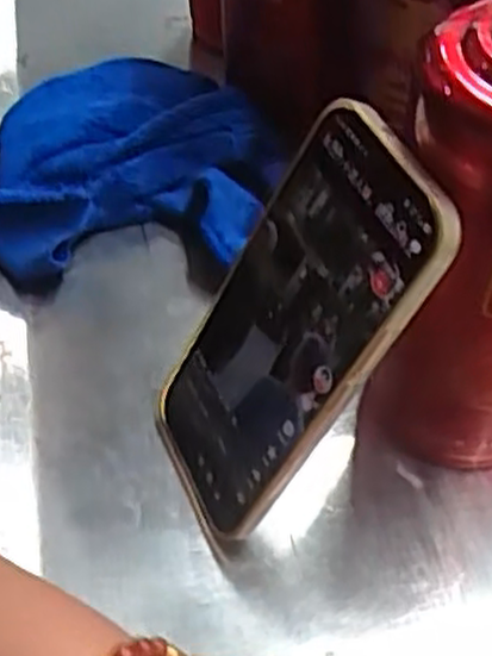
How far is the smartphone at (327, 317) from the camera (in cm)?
32.6
